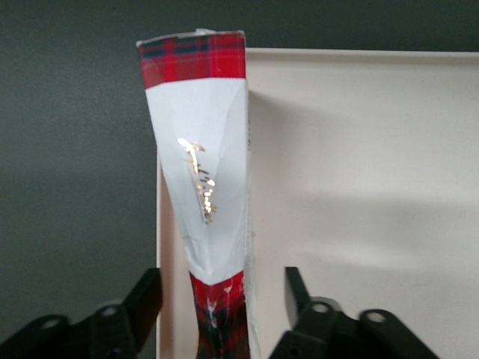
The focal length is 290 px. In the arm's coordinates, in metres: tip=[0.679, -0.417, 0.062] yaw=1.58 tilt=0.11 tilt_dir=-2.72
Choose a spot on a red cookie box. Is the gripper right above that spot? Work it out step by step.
Red cookie box: pixel (197, 149)
Going straight down, the gripper lands at: (220, 276)
Offset right in the image: about 0.000 m
Offset up in the image: about 0.068 m
Image right, in the arm's axes = (cos(yaw), sin(yaw)) = (cos(1.58), sin(1.58)) = (-0.009, 1.000)
Image up, in the arm's axes = (-sin(yaw), cos(yaw)) = (-1.000, -0.009)
Move = offset right * image right + offset up * image up = 0.000 * (-0.009, 1.000) + 0.068 * (-1.000, -0.009) = (-0.068, -0.001) m
Target = tip + move = (0.679, -0.417) + (-0.068, -0.001) = (0.611, -0.418) m
Length of the move = sqrt((-0.068)^2 + (-0.001)^2) = 0.068 m
Lined up (within 0.02 m)? 0.068 >= 0.02, so no
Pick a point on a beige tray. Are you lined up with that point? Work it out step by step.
Beige tray: pixel (360, 187)
Going straight down, the gripper lands at: (220, 276)
Offset right in the image: about 0.096 m
Offset up in the image: about 0.045 m
Image right, in the arm's axes = (cos(yaw), sin(yaw)) = (cos(1.58), sin(1.58)) = (-0.009, 1.000)
Image up, in the arm's axes = (-sin(yaw), cos(yaw)) = (-1.000, -0.009)
Move = offset right * image right + offset up * image up = 0.096 * (-0.009, 1.000) + 0.045 * (-1.000, -0.009) = (-0.046, 0.096) m
Target = tip + move = (0.679, -0.417) + (-0.046, 0.096) = (0.633, -0.321) m
Length of the move = sqrt((-0.046)^2 + 0.096^2) = 0.106 m
Lined up (within 0.02 m)? 0.106 >= 0.02, so no
